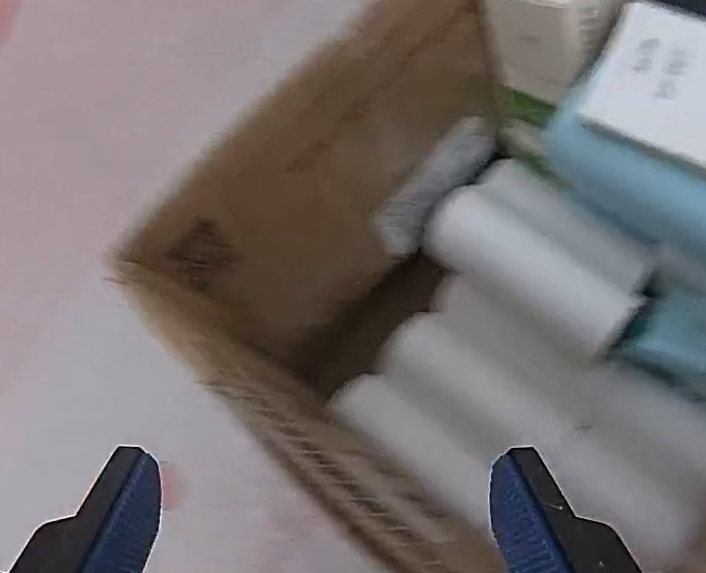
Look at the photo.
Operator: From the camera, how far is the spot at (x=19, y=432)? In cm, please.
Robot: 43 cm
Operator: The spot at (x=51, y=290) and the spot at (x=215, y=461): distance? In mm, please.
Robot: 193 mm
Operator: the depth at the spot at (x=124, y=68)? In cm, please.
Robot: 47 cm
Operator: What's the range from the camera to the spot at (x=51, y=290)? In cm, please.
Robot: 47 cm
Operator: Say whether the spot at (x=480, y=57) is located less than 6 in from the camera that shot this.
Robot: nope
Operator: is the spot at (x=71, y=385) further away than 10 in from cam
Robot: yep
